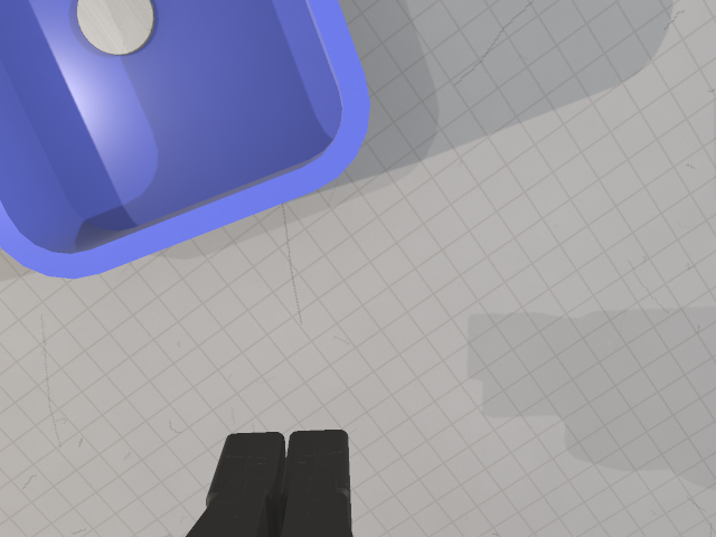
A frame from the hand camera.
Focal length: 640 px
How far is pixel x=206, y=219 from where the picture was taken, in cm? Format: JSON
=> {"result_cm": 15.7}
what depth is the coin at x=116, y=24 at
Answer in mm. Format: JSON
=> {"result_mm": 178}
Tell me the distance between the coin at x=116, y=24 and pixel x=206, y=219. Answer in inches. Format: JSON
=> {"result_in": 2.7}
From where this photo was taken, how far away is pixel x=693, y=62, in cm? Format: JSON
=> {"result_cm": 19.0}
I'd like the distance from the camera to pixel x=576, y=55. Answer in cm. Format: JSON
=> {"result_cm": 18.9}
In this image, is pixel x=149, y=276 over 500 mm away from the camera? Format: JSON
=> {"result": false}
